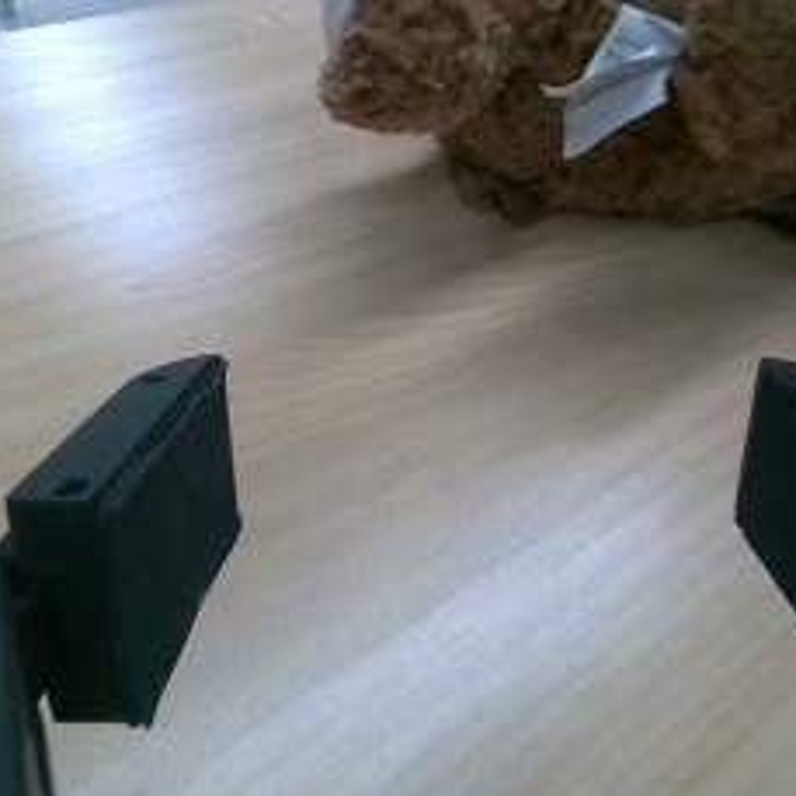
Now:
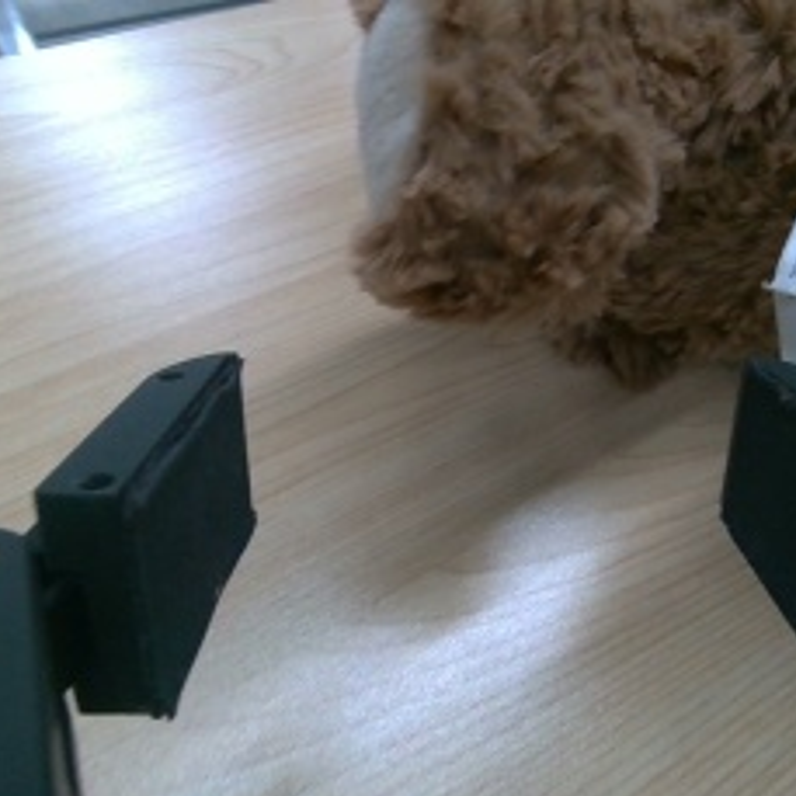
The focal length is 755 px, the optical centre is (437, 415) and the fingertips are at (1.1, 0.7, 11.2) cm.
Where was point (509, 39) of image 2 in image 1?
out of view
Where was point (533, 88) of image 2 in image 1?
out of view
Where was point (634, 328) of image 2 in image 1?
[512, 177]
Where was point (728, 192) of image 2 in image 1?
[554, 69]
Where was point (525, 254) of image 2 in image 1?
[410, 69]
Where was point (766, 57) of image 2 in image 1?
out of view
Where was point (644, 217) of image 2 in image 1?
[479, 55]
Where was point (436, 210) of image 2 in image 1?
[360, 44]
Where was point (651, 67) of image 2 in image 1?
out of view
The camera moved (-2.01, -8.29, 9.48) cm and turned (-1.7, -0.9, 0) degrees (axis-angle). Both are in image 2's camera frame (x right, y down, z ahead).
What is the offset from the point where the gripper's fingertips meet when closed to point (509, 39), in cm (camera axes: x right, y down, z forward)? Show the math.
In image 1: out of view, so can't triangulate
Depth ≈ 12.4 cm
Right of the camera = (x - centre x) · depth / focal length = (509 - 437) · 12.4 / 755 = 1.2 cm
Down from the camera = (y - centre y) · depth / focal length = (39 - 415) · 12.4 / 755 = -6.2 cm
Offset = (right, down, depth) - fingertips = (1.2, -6.2, 12.4) - (1.1, 0.7, 11.2) = (0.1, -6.9, 1.2) cm
Between the fingers? no
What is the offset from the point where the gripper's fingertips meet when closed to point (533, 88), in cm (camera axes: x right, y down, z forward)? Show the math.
In image 1: out of view, so can't triangulate
Depth ≈ 12.3 cm
Right of the camera = (x - centre x) · depth / focal length = (533 - 437) · 12.3 / 755 = 1.6 cm
Down from the camera = (y - centre y) · depth / focal length = (88 - 415) · 12.3 / 755 = -5.3 cm
Offset = (right, down, depth) - fingertips = (1.6, -5.3, 12.3) - (1.1, 0.7, 11.2) = (0.5, -6.0, 1.1) cm
Between the fingers? no
